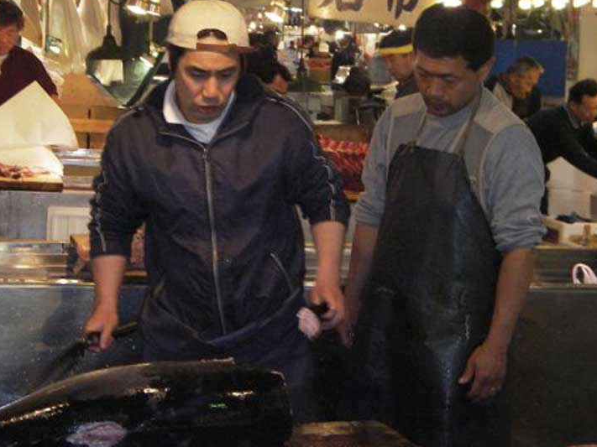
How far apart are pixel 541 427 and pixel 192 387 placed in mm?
2344

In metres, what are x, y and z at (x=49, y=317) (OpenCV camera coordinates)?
(-0.98, 0.37, 5.28)

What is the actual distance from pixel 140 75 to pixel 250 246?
9971mm

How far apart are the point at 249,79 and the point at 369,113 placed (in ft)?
37.8

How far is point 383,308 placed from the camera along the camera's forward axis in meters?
4.86

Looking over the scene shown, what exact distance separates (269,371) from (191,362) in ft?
0.76

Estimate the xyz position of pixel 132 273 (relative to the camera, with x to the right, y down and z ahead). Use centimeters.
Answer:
(-67, 20, 539)

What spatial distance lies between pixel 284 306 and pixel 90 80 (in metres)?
10.4

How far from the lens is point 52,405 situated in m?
3.57

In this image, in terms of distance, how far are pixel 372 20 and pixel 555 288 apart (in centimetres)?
524

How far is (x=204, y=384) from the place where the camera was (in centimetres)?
375

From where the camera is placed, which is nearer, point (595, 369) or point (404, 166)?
point (404, 166)

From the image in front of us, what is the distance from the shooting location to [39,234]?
8737 millimetres

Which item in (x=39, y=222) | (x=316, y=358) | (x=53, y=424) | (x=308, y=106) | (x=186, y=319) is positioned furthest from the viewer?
(x=308, y=106)

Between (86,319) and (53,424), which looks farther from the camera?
(86,319)

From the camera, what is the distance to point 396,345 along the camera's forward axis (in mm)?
4829

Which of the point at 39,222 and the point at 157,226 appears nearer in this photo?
the point at 157,226

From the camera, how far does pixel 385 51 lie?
334 inches

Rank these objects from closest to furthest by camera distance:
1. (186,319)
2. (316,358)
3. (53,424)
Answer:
(53,424) → (186,319) → (316,358)

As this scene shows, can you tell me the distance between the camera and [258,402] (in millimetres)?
3748

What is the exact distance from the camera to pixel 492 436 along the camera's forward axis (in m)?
4.88

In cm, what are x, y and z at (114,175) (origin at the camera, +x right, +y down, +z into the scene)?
(-63, -16, 454)

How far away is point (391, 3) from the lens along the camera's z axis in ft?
34.2
